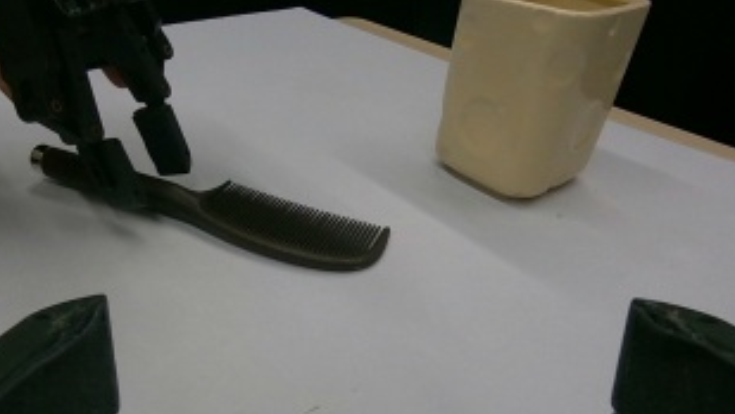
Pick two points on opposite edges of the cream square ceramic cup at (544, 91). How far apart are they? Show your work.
Real span ≈ 9.5 cm
Edges: (447, 74), (609, 103)
Apparent span = sqrt((609 - 447)^2 + (103 - 74)^2) = 165 px
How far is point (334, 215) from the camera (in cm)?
29.5
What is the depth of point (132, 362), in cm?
21.3
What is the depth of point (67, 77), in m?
0.240
